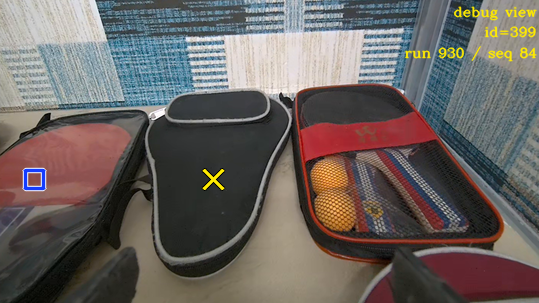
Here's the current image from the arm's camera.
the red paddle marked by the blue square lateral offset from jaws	left 26.4 cm
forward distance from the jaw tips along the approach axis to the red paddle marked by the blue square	16.8 cm
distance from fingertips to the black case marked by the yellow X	18.6 cm
